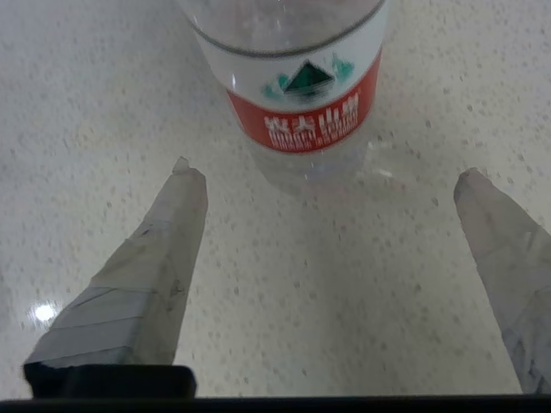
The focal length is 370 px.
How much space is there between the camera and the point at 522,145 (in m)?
0.194

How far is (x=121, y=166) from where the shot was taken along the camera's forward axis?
0.748 ft

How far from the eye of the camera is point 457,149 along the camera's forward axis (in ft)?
0.652

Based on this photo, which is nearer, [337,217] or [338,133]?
[338,133]

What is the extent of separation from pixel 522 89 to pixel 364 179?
10.8cm

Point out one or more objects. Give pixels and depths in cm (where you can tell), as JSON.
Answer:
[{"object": "water bottle", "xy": [300, 92]}, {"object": "desk", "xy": [506, 86], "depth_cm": 20.5}]

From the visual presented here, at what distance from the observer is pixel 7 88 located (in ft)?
0.850

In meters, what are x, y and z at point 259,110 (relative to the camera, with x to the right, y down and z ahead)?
(-0.005, -0.031, 0.120)

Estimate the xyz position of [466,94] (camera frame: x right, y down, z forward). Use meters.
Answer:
(0.112, -0.066, 0.208)

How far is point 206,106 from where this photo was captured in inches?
9.11

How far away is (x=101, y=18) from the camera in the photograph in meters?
0.266

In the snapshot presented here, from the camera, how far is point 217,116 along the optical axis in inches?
8.98

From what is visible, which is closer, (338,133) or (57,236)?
(338,133)

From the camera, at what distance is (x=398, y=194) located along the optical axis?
197 millimetres

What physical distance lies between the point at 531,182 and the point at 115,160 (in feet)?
0.780

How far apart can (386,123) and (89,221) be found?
0.181 m

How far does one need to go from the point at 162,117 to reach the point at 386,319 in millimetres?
176

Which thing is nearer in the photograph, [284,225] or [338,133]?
[338,133]
